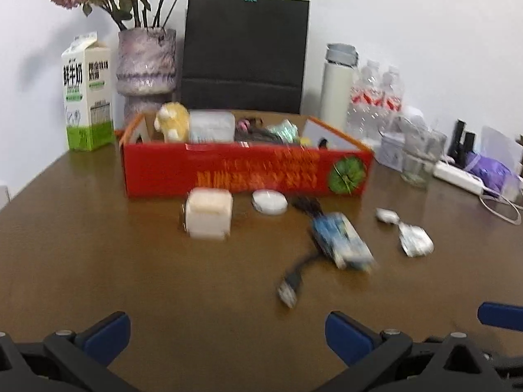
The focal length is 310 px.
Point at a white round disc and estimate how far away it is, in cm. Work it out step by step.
Pixel: (270, 202)
Edge pixels: (252, 202), (287, 202)
Apparent span = 287 − 252 = 35 px
Physical span ≈ 4.2 cm
Depth = focal length × physical span / apparent span = 310 × 4.2 / 35 = 37.2 cm
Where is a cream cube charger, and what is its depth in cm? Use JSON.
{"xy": [209, 214], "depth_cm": 28.7}
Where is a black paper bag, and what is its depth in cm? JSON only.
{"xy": [244, 50], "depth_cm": 53.4}
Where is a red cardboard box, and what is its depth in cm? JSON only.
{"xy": [246, 169], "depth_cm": 35.8}
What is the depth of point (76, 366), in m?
0.07
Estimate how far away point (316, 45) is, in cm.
61.6
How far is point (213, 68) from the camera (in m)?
0.55
